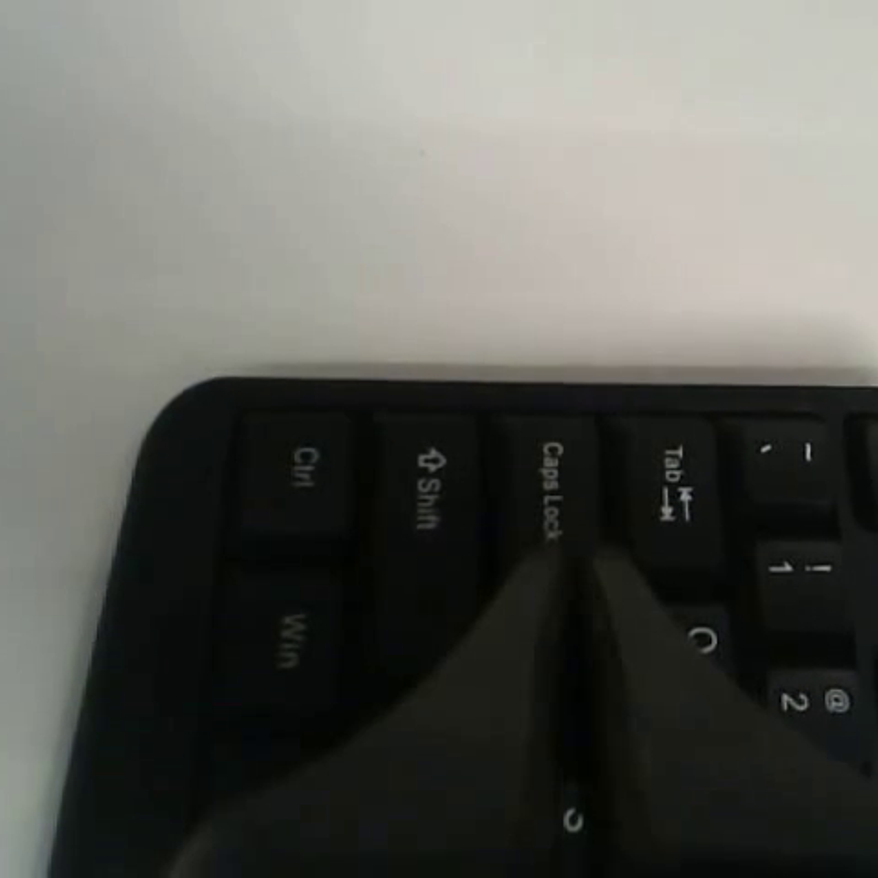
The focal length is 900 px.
Query: For a student exercise: find the displacement, in the gripper frame, from the fingertips to the keyboard at (321, 531).
[1] right: 3.7 cm, up: 1.0 cm, forward: 1.6 cm
[2] left: 3.7 cm, up: 1.0 cm, forward: 1.6 cm
Result: [2]
